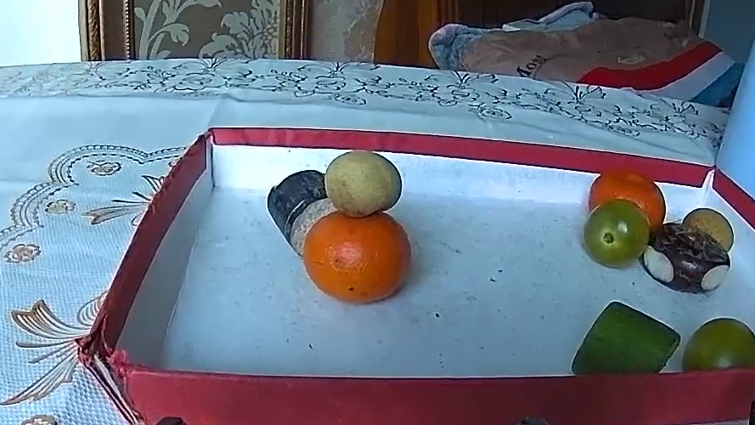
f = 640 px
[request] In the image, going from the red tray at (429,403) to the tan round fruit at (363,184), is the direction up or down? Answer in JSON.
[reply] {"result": "up"}
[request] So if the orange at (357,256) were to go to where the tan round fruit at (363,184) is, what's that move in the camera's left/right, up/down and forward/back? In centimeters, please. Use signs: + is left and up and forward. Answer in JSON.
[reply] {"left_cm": -0.2, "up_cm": 2.8, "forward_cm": -0.3}
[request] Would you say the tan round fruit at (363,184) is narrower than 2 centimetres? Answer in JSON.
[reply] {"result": false}
